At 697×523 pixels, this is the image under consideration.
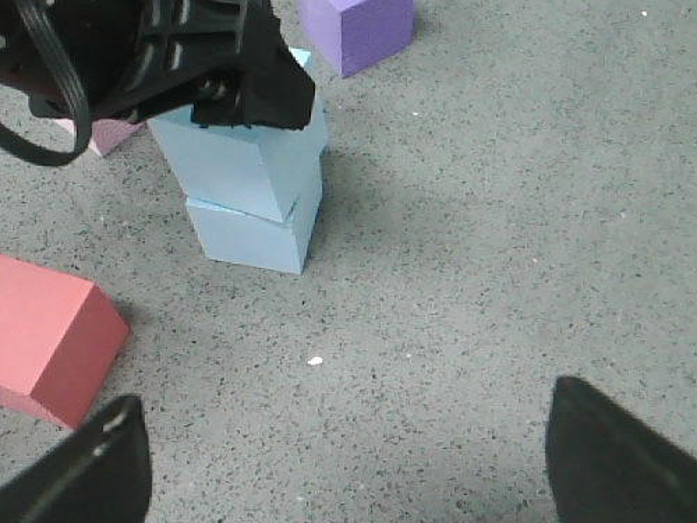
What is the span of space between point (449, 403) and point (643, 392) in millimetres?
104

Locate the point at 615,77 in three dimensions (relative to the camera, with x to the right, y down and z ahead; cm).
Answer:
(18.7, -12.9, 48.3)

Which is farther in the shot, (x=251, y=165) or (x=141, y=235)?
(x=141, y=235)

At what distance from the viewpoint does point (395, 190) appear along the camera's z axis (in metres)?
0.440

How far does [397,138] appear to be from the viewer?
18.14 inches

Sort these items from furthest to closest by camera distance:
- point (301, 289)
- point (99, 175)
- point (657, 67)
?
point (657, 67), point (99, 175), point (301, 289)

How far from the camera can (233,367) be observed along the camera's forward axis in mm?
383

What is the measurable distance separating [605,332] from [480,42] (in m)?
0.234

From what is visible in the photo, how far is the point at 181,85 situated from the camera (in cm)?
25.0

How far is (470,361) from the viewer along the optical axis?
38.3cm

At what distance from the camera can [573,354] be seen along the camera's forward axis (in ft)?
1.259

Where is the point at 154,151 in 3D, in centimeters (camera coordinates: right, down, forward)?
(-13.0, -7.4, 45.9)

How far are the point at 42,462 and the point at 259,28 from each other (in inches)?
7.41

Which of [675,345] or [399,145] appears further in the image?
[399,145]

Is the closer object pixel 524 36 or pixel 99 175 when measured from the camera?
pixel 99 175

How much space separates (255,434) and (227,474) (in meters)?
0.024

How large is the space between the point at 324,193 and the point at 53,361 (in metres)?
0.191

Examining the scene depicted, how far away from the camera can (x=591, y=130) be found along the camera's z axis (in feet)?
1.511

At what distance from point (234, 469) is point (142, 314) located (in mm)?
107

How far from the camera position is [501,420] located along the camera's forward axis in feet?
1.203

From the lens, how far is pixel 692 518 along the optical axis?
0.244 ft

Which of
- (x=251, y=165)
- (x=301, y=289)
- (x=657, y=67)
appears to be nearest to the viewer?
(x=251, y=165)

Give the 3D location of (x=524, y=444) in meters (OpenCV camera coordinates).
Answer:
(0.091, 0.095, 0.360)
